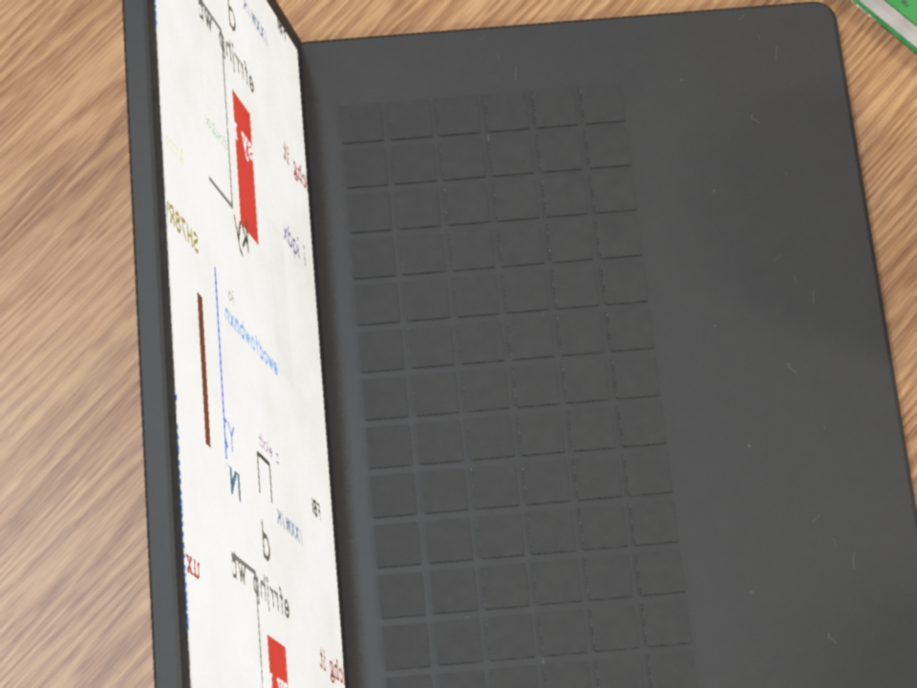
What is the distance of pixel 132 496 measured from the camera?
0.881 meters

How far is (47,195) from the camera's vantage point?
3.026 ft

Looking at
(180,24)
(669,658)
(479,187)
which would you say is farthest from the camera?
(479,187)

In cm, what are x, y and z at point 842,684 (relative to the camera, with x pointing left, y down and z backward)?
(-13.9, 12.3, -84.5)

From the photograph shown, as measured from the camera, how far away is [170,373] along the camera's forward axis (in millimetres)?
685

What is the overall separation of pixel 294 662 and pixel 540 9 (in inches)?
12.30

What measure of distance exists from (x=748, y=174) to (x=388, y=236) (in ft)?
0.467

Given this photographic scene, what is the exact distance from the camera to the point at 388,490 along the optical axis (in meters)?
0.868

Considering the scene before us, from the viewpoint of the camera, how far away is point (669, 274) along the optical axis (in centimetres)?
89.9

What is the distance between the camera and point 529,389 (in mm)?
882

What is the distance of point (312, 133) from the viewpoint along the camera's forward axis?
919mm

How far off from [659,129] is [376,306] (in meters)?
0.133

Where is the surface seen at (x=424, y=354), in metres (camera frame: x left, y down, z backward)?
(0.013, 0.004, -0.886)

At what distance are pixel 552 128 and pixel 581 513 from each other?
0.157m

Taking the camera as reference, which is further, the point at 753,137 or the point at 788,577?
the point at 753,137

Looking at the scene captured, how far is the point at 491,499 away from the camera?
0.867 m

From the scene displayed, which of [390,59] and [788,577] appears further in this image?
[390,59]
